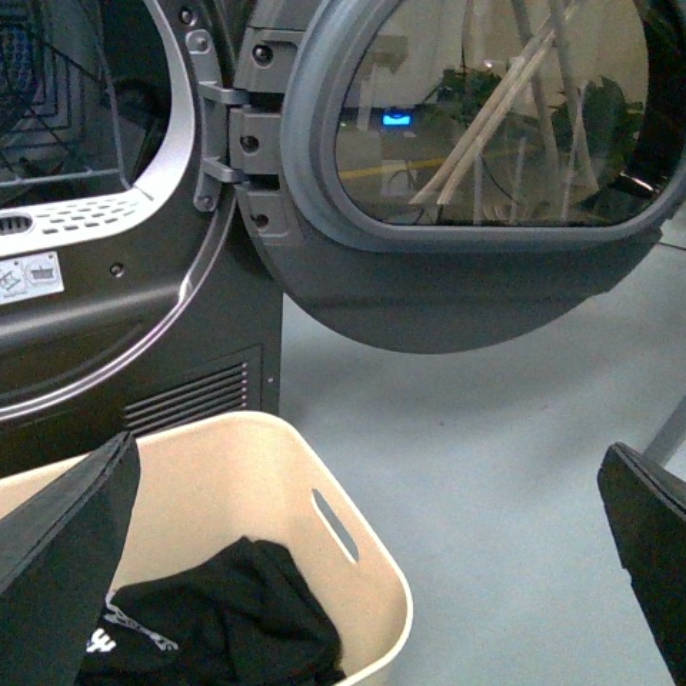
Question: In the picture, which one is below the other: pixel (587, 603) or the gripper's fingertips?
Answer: Pixel (587, 603) appears below the gripper's fingertips in the picture.

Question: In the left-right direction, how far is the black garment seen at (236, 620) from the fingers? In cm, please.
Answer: 6.9 cm left or so.

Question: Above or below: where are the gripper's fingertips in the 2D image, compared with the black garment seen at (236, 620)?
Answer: In the 2D image, the gripper's fingertips are above the black garment seen at (236, 620).

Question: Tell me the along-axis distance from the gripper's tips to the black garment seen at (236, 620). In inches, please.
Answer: The black garment seen at (236, 620): 8.3 in.

